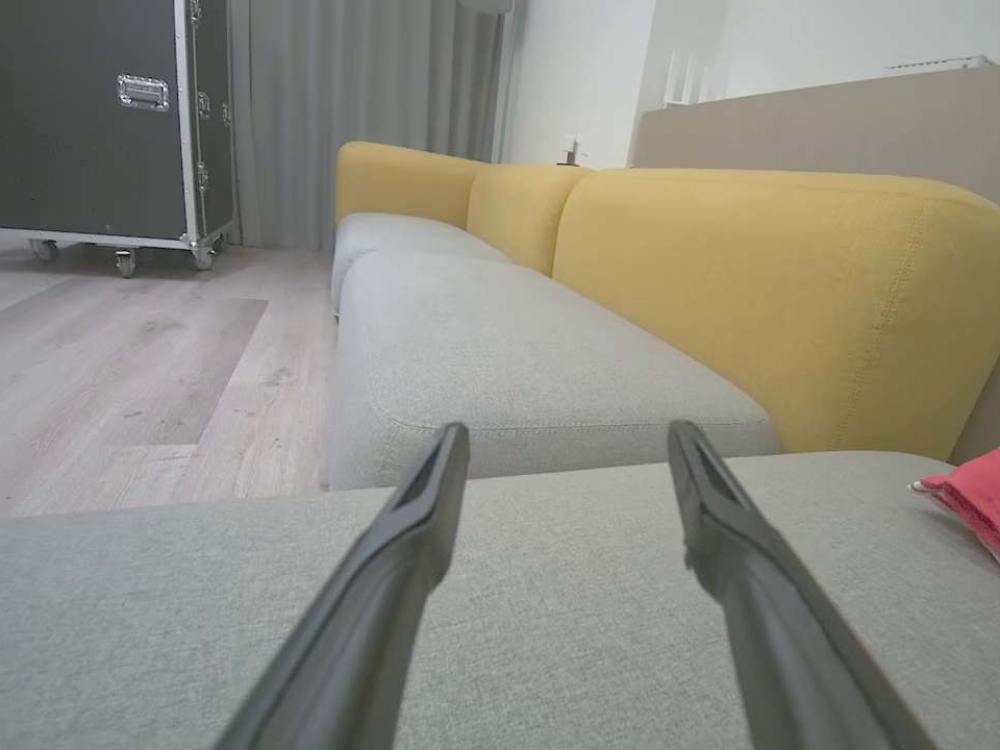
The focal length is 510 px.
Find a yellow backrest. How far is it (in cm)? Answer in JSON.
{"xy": [830, 282], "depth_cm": 69.4}
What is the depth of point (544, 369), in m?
0.634
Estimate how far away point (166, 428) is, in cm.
101.8
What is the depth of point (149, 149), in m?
1.820
